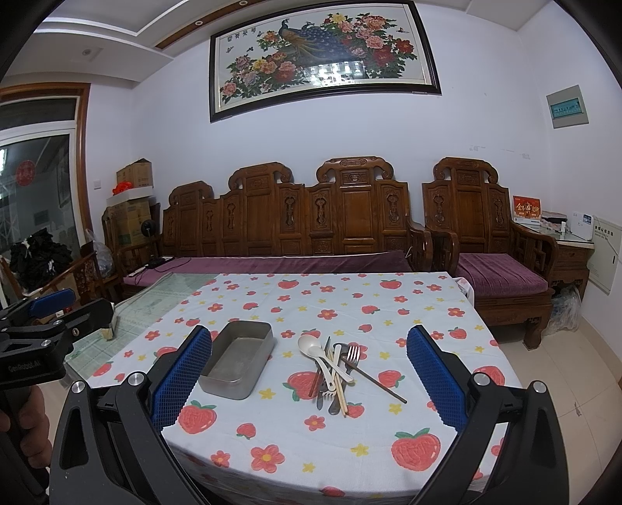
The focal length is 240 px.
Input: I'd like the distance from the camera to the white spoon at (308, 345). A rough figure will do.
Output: It's about 53 cm away.
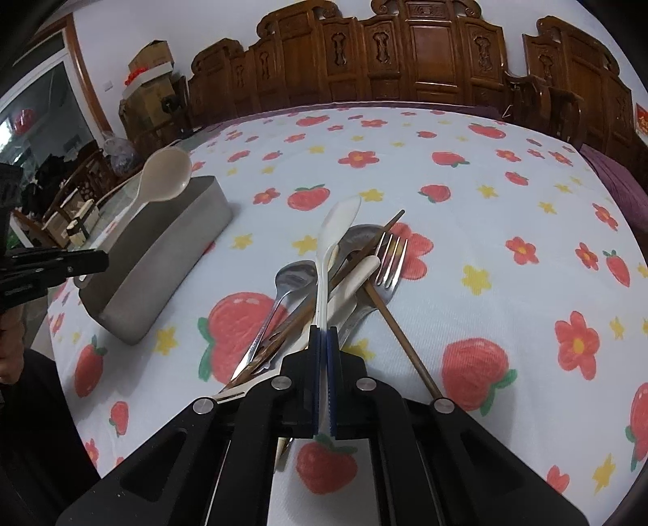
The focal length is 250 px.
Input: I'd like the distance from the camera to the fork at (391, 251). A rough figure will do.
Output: It's about 19 cm away.
